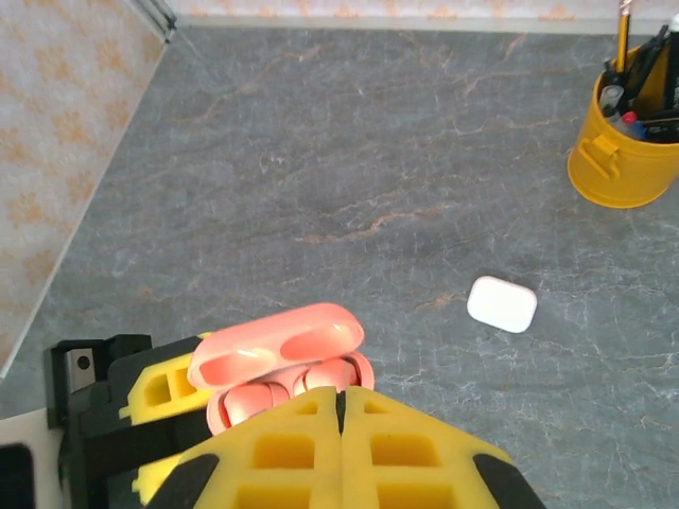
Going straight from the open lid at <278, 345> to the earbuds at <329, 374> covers 2.2 cm.
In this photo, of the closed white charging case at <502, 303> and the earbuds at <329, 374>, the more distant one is the closed white charging case.
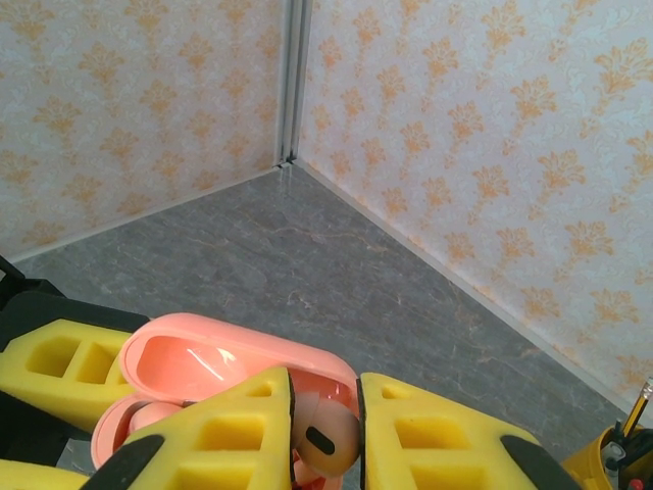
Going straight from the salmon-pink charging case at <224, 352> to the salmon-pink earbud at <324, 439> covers 3.1 cm.
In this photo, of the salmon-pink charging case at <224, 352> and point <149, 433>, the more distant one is the salmon-pink charging case at <224, 352>.
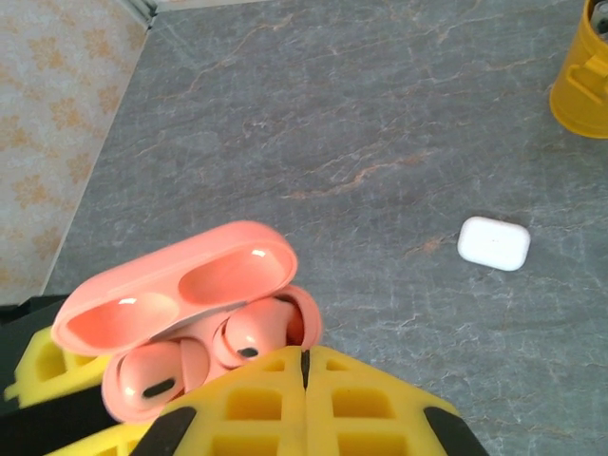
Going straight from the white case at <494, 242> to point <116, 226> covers 50.3 cm.
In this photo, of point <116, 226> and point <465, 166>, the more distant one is point <116, 226>.
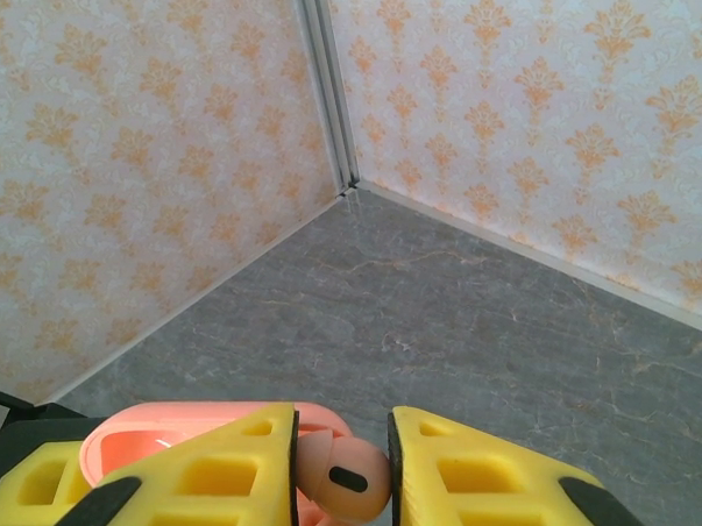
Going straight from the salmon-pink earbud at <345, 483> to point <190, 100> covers 64.5 cm.
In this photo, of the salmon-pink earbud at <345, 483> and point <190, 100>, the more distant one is point <190, 100>.
